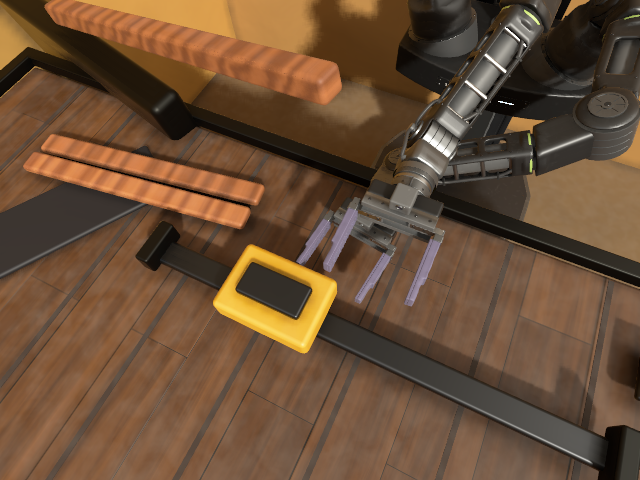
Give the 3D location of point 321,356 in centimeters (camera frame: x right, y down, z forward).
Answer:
(0.3, 21.1, 75.2)

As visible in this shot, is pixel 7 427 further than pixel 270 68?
Yes

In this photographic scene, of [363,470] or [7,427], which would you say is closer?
[363,470]

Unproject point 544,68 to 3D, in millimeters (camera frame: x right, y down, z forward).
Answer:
(491, -375, 909)

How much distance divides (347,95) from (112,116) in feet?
4.368

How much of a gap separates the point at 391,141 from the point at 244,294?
3.782 feet

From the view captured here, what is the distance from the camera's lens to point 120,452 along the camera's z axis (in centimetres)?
69.4

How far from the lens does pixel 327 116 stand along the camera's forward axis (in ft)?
6.770

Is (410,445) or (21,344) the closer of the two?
(410,445)

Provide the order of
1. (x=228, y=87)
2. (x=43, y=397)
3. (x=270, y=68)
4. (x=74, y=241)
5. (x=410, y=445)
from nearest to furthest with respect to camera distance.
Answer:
1. (x=270, y=68)
2. (x=410, y=445)
3. (x=43, y=397)
4. (x=74, y=241)
5. (x=228, y=87)

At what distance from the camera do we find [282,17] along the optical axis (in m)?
2.029

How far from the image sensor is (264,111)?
209.8cm

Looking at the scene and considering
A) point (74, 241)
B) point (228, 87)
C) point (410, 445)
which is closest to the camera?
point (410, 445)

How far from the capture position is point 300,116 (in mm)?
2071

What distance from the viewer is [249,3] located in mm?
2049

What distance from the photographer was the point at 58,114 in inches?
41.92

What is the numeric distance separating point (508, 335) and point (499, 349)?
0.033m

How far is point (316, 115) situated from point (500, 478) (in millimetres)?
1758

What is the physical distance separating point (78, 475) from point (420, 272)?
64.3 centimetres

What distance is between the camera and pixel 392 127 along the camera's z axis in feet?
6.600

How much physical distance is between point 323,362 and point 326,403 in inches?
2.73

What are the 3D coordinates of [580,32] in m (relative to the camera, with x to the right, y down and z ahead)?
(0.524, -0.417, 0.835)

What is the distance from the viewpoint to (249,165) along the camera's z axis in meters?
0.961
